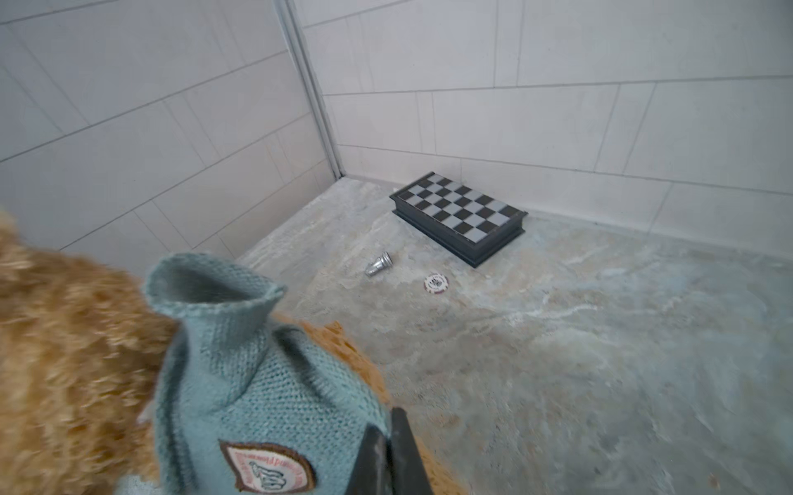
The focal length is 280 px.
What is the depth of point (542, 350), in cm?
35.1
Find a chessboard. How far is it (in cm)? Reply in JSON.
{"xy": [464, 219], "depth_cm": 50.0}
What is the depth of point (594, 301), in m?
0.38
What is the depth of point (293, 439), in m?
0.10
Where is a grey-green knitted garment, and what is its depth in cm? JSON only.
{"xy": [265, 409], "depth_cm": 9.8}
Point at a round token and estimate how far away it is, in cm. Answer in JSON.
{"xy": [436, 284], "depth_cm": 45.8}
